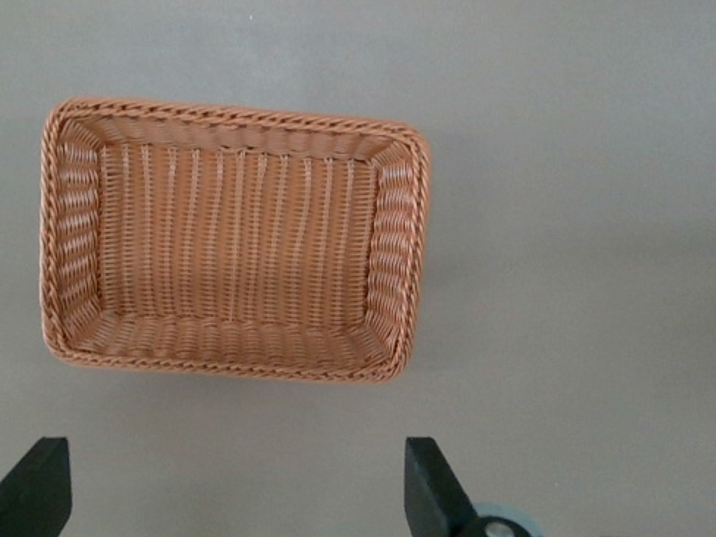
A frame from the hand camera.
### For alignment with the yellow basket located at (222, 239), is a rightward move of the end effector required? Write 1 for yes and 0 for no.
0

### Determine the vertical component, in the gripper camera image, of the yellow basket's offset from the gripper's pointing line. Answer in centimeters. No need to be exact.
2 centimeters up

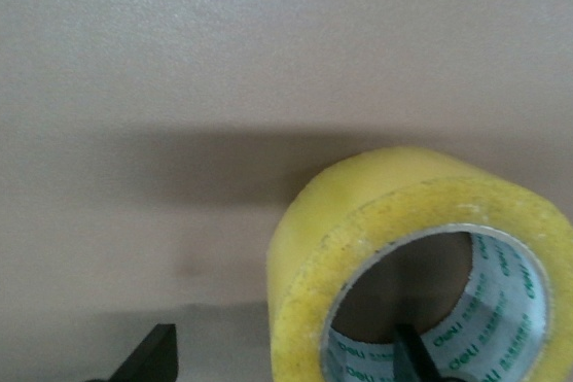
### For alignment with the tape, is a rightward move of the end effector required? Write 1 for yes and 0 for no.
1

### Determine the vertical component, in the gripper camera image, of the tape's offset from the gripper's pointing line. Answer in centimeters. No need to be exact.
5 centimeters up

